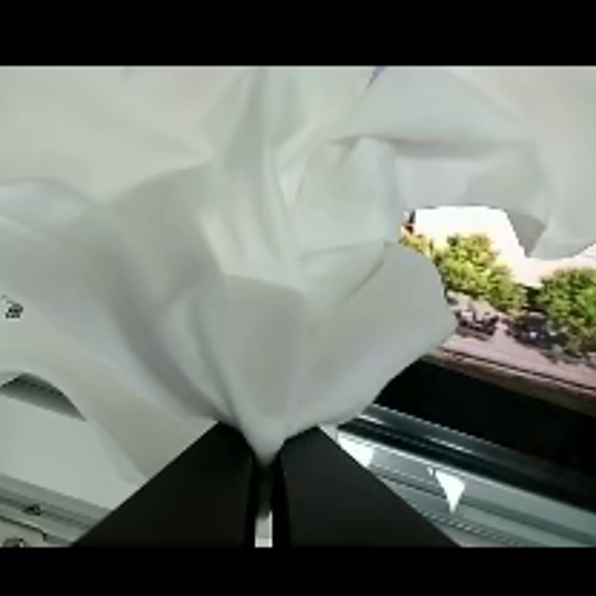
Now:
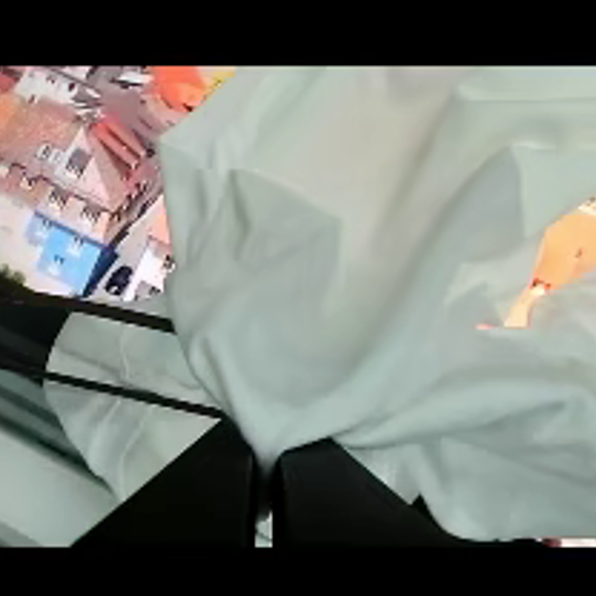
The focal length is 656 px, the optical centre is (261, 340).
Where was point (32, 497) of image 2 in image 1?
out of view
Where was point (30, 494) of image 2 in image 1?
out of view
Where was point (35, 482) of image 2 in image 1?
out of view
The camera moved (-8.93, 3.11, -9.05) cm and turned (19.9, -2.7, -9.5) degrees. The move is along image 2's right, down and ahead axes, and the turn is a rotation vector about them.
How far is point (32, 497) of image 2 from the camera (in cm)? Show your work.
Match in image 1: out of view, so can't triangulate
Depth by eye ≈ 53.1 cm
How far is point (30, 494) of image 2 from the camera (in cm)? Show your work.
Match in image 1: out of view, so can't triangulate
Depth by eye ≈ 53.2 cm
